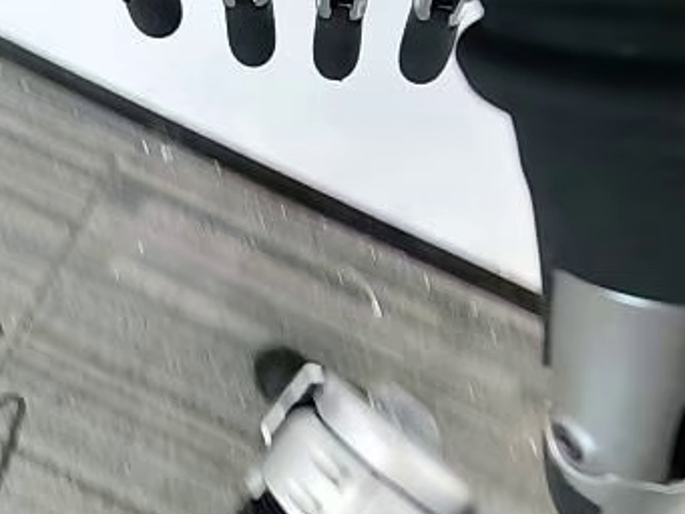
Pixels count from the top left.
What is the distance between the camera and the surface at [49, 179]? Approximately 23.6 inches.
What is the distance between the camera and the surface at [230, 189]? Approximately 24.3 inches.
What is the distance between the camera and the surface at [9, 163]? Approximately 23.6 inches.
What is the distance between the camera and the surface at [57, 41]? Approximately 23.0 inches.
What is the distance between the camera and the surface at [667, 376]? Approximately 3.1 inches.
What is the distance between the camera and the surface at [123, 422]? Approximately 22.8 inches.
